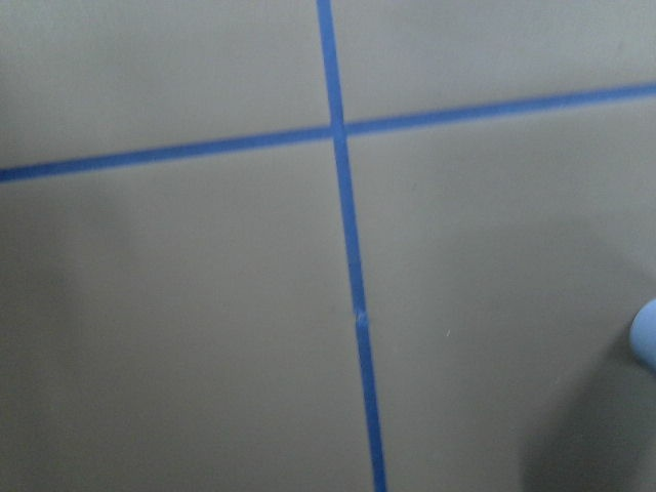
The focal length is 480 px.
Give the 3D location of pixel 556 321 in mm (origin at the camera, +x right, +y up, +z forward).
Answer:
(167, -53, 350)

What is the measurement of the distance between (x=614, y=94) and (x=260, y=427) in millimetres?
353

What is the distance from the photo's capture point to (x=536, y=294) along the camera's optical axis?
349 mm

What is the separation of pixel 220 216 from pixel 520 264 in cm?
22.1

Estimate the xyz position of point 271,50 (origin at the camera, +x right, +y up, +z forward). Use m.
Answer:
(-0.041, 0.141, 0.339)

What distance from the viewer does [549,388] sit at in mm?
354

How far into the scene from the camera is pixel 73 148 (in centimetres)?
34.4

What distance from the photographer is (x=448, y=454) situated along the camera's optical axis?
35.7 cm

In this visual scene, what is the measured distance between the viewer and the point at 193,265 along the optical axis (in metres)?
0.35

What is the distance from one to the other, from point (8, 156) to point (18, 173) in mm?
15

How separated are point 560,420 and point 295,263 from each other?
0.23 meters

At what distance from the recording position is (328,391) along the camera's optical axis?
13.97 inches

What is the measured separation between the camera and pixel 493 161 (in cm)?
34.3

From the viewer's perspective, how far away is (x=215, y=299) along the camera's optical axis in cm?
35.1

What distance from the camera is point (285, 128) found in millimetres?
342

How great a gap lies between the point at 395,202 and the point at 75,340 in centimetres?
25.7

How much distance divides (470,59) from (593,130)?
102mm

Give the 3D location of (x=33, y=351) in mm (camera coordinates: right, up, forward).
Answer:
(-220, -76, 354)
